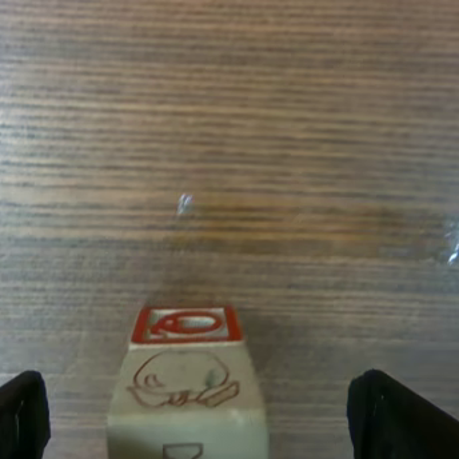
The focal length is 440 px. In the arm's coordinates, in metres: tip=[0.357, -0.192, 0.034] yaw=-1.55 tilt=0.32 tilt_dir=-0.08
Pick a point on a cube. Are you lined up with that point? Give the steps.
Cube: at (186, 415)
Where the gripper would land: (203, 394)
Gap right in the image ≈ -0.004 m
Gap up in the image ≈ 0.004 m
Image right, in the arm's axes = (cos(yaw), sin(yaw)) = (cos(-1.55), sin(-1.55)) = (0.021, -1.000)
Image up, in the arm's axes = (-sin(yaw), cos(yaw)) = (1.000, 0.021)
Move = gap right * image right + gap up * image up = -0.004 * (0.021, -1.000) + 0.004 * (1.000, 0.021) = (0.004, 0.004) m
Goal = tip + move = (0.357, -0.192) + (0.004, 0.004) = (0.361, -0.188) m
Length of the move = sqrt(0.004^2 + 0.004^2) = 0.006 m
Lined up (within 0.02 m)? 0.006 < 0.02, so yes
